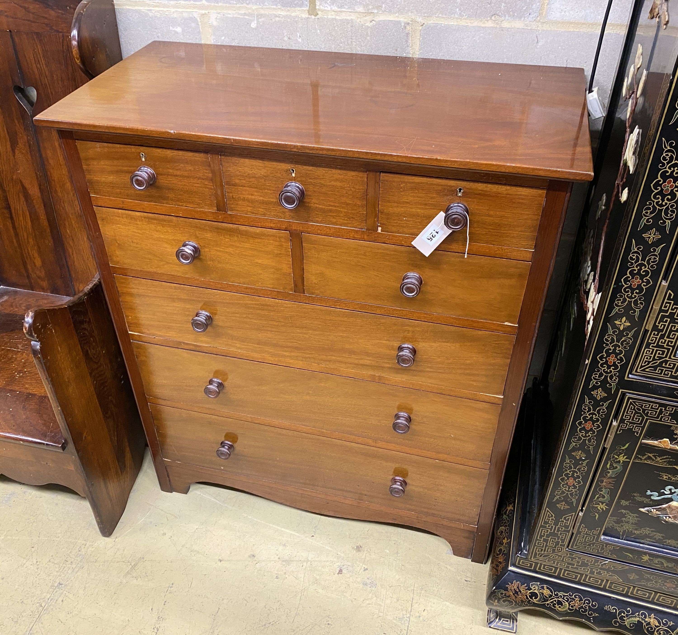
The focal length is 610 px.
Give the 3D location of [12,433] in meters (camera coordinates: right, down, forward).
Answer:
(-0.78, 0.28, 1.45)

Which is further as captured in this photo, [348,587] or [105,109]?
[348,587]

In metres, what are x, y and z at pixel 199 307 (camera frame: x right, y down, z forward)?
(-0.29, -0.02, 1.26)

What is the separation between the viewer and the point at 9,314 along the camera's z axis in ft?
5.65

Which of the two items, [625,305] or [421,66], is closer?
[625,305]

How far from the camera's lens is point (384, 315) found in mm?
1146

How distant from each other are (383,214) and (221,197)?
0.29 meters

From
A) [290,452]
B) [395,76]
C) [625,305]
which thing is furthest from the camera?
[290,452]

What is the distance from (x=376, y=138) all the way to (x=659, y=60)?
0.42 m

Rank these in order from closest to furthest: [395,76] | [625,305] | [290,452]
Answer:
[625,305] < [395,76] < [290,452]

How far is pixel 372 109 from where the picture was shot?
42.3 inches

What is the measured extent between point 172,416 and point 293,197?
746mm

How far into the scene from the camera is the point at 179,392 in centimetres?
145

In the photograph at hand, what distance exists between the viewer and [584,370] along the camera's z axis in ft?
3.48

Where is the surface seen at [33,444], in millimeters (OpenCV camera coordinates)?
(-729, 303, 1445)

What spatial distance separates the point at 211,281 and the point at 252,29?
2.05 feet

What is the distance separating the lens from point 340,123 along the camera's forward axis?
102 cm

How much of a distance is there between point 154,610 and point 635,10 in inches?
65.3

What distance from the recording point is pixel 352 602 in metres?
1.46

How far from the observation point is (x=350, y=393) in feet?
4.26

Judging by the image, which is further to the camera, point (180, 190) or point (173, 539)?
point (173, 539)

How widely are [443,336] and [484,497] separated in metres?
0.46

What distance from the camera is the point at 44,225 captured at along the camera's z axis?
161 cm
